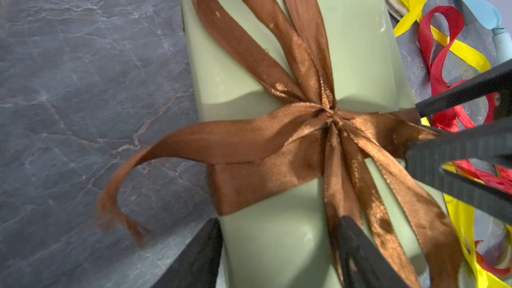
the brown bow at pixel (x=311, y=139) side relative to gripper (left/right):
Right.
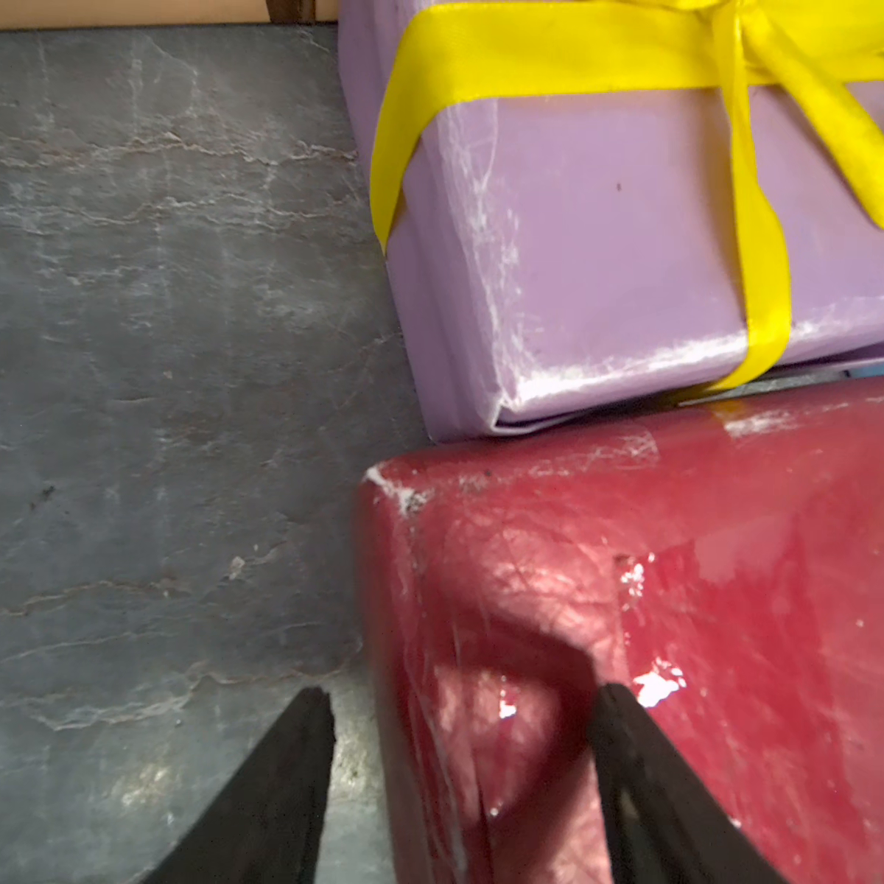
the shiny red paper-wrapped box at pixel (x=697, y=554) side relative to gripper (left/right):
Right.
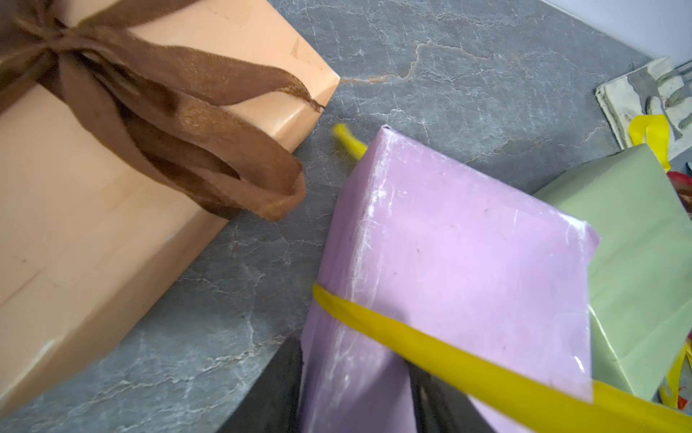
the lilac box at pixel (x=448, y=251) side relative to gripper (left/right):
Right.
